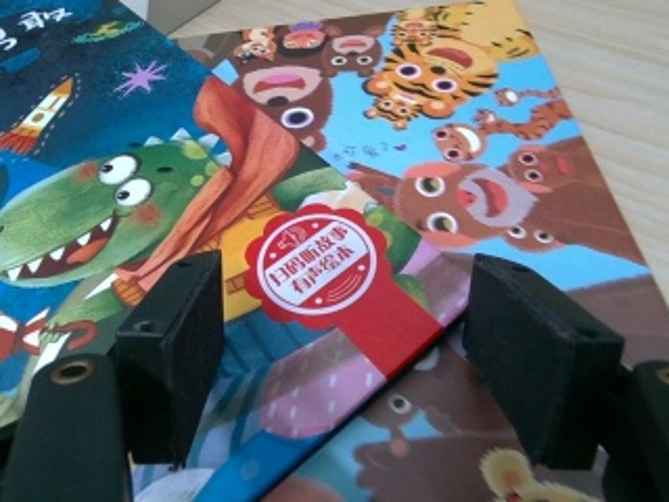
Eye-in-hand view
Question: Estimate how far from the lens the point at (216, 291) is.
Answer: 86 mm.

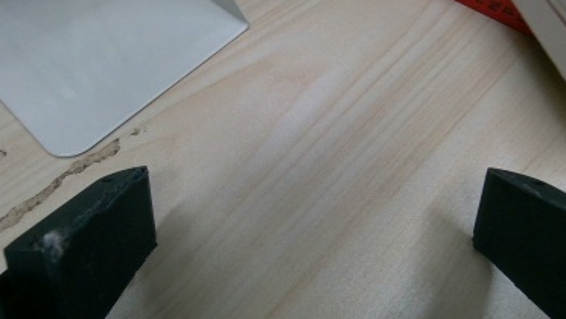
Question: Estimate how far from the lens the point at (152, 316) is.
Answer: 87 mm.

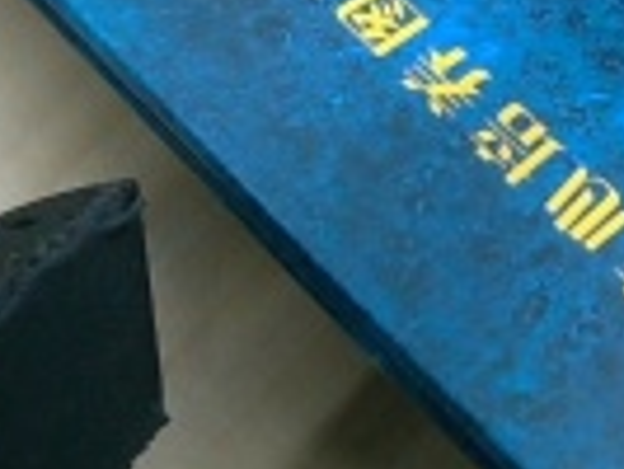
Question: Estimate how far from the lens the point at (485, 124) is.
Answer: 94 mm.

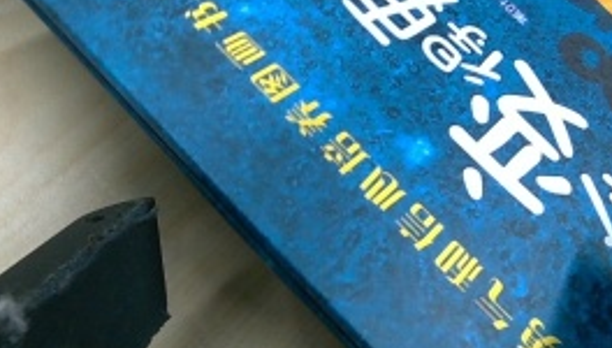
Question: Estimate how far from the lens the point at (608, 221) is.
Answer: 95 mm.

